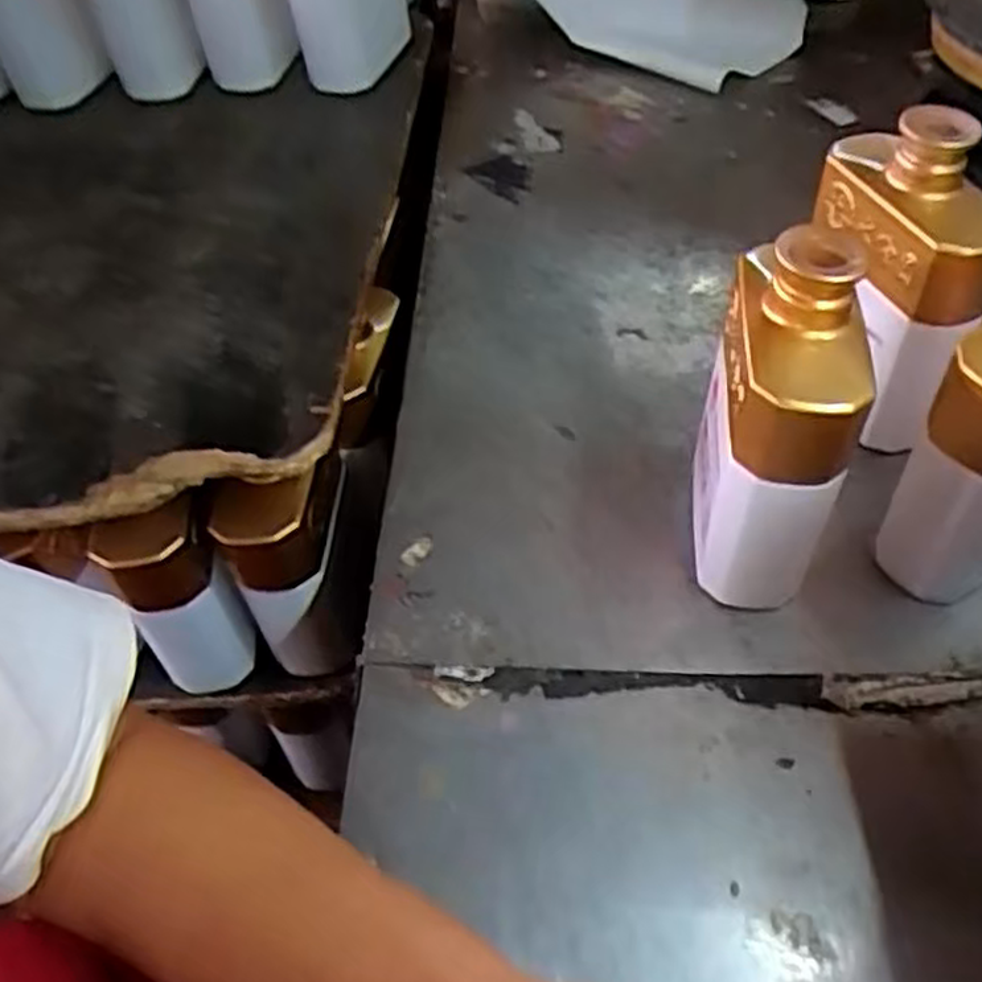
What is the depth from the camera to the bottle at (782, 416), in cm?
43.5
